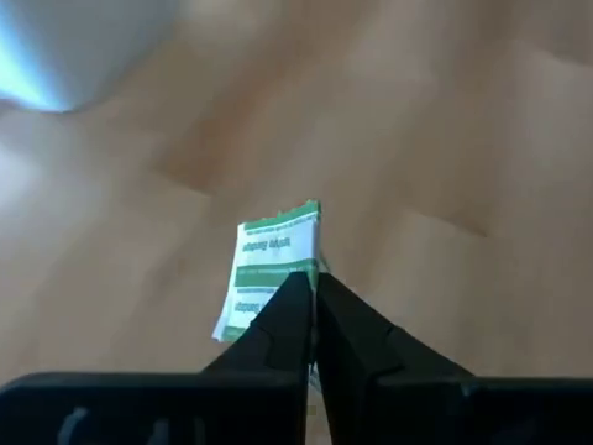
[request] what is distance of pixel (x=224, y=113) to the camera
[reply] The depth is 21.2 centimetres.
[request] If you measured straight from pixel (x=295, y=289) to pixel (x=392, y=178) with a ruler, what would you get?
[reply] Approximately 11.3 centimetres.
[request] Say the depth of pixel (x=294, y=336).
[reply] Around 7.0 centimetres.
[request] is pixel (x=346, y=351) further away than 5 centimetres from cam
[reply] Yes.
